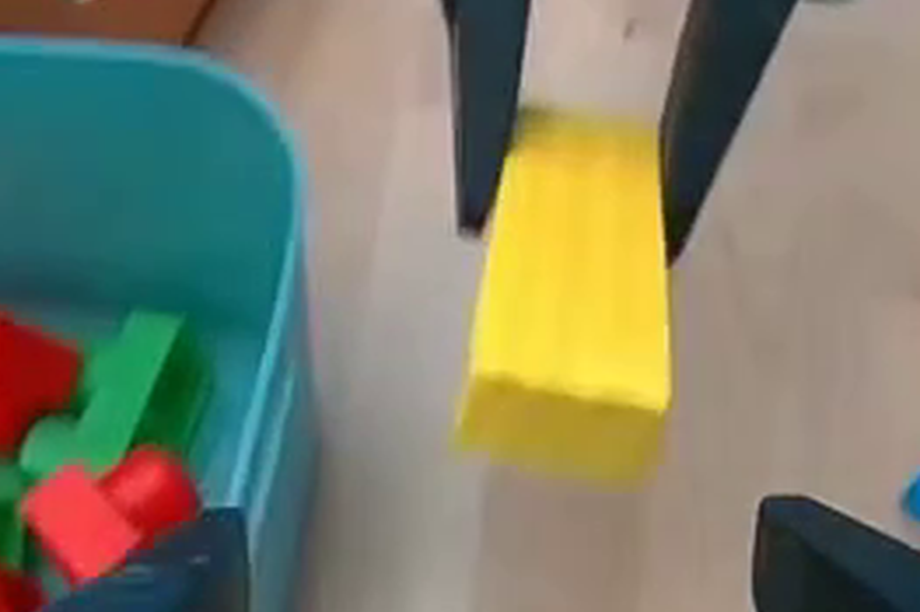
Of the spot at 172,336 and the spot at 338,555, the spot at 338,555 is lower.
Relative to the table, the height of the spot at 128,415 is 1.3 in.
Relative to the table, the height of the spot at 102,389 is 1.2 in.
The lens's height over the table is 12.6 in.
